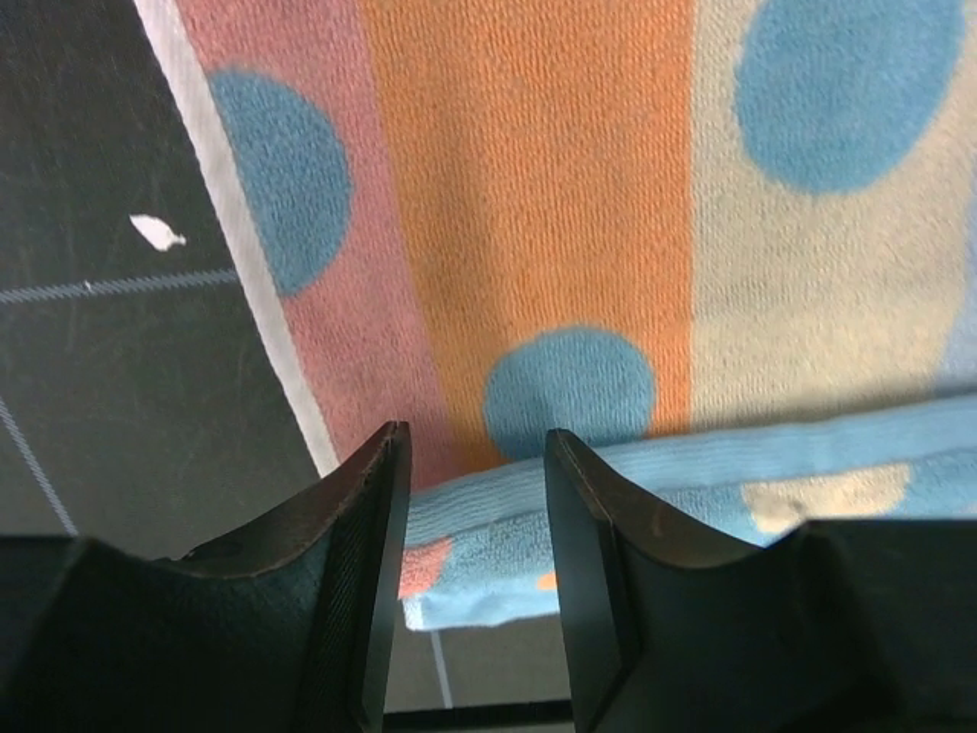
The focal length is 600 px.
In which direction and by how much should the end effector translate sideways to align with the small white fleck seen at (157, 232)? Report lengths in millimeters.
Left by 73mm.
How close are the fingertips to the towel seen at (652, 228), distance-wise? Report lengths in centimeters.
About 6.5cm.
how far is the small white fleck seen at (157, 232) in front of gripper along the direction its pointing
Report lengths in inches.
About 1.2in.
